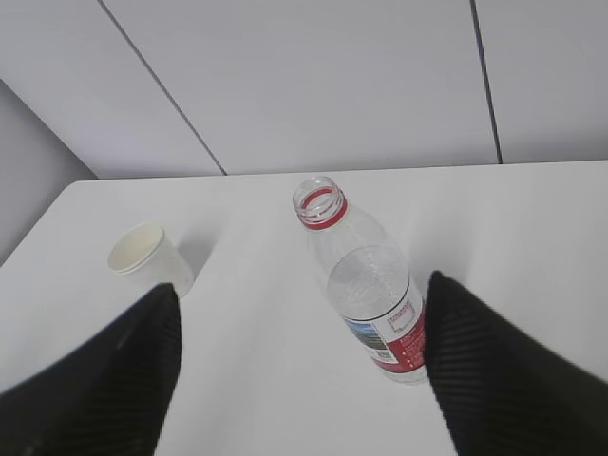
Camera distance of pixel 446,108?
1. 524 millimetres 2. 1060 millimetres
1
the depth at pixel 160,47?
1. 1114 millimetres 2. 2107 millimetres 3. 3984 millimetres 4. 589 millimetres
4
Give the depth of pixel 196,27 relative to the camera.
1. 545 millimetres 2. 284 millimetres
1
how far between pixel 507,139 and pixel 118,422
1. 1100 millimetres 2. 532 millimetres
2
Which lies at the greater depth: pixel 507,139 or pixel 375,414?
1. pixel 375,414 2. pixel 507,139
2
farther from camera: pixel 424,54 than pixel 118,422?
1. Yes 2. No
1
